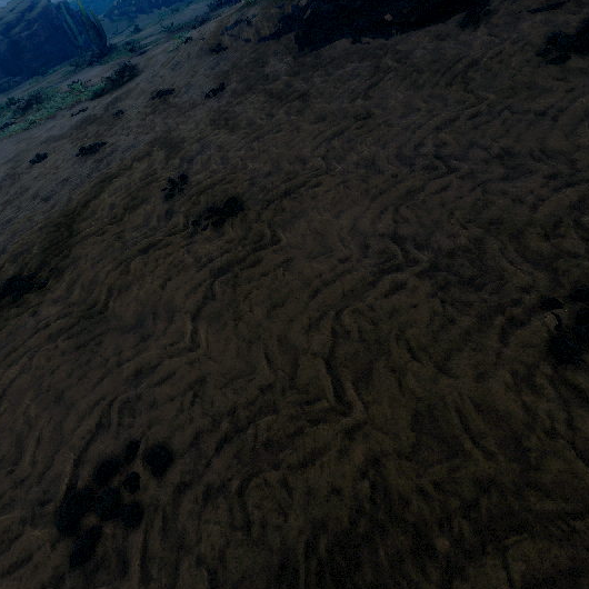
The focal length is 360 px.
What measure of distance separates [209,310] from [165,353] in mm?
554

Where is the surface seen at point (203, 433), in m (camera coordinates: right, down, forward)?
(-0.64, 0.97, 2.45)

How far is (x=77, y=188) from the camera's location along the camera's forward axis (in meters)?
6.60

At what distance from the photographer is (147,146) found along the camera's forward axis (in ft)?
23.0

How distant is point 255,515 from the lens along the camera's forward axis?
6.60 feet

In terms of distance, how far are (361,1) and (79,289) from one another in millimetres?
7741

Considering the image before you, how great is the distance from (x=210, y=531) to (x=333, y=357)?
1.32m

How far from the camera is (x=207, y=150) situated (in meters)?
6.01

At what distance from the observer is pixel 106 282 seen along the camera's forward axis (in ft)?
13.3

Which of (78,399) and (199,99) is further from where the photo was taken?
(199,99)

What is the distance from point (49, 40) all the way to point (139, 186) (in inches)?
1427

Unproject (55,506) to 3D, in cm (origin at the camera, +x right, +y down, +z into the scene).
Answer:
(-163, 144, 233)

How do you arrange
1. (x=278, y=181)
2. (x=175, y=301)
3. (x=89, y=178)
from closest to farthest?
(x=175, y=301) < (x=278, y=181) < (x=89, y=178)

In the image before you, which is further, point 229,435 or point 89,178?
point 89,178

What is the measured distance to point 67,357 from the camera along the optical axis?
3.34 meters

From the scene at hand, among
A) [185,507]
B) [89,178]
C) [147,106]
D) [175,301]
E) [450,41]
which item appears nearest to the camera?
[185,507]

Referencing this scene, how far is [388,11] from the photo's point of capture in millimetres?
6833

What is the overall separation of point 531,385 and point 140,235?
444cm

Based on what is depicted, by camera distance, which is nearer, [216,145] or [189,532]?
[189,532]

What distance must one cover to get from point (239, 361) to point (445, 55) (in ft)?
18.4

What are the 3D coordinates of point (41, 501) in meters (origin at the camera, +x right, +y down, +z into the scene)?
(-1.77, 1.45, 2.40)

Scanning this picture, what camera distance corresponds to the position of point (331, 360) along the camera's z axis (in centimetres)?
261

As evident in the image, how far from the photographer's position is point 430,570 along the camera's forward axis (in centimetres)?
170
